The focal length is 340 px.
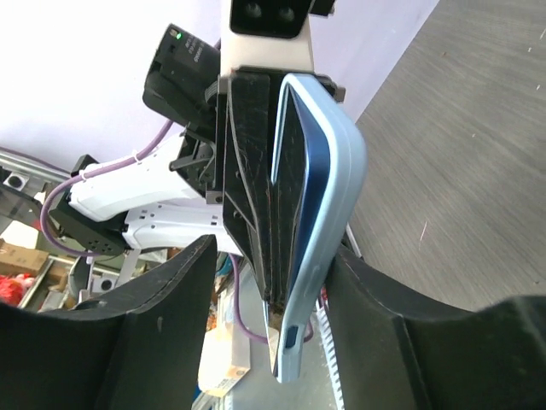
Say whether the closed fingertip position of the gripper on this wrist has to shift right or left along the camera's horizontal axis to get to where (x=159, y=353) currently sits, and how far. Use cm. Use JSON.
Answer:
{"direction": "left", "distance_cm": 2.4}

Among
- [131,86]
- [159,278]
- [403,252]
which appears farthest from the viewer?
[131,86]

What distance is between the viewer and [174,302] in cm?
8.8

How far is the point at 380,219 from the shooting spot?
48.8 centimetres

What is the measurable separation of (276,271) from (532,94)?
342mm

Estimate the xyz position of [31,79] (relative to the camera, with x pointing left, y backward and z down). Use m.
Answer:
(0.441, -0.601, -0.228)

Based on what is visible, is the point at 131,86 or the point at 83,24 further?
the point at 131,86

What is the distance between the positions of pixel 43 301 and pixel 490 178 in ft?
13.716

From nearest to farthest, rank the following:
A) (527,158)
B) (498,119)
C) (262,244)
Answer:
(262,244) < (527,158) < (498,119)

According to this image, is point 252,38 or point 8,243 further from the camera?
point 8,243

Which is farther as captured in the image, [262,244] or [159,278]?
[262,244]

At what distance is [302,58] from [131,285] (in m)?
0.167

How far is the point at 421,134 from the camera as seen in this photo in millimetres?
468

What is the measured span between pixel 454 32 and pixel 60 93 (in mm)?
680

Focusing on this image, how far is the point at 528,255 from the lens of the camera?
0.288 m

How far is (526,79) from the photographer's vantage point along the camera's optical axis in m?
0.349

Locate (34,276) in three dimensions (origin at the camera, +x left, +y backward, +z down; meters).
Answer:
(2.593, -3.574, 0.775)

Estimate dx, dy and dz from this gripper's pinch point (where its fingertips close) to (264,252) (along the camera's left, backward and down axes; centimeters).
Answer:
(0.3, -2.8, 0.7)

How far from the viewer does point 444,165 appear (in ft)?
1.348

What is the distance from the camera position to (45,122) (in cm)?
65.8

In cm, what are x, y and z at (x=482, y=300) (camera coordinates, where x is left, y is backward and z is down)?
(-19.6, -31.2, 9.0)

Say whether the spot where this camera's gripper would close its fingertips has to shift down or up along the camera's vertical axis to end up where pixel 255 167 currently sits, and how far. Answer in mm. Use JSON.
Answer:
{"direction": "up", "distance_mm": 38}

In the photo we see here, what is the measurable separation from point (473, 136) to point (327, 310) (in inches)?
12.37

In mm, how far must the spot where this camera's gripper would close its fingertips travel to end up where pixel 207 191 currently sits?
103

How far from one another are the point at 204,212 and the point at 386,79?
1.335 feet

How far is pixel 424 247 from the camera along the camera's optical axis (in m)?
0.396

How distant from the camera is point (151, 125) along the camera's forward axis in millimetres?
677
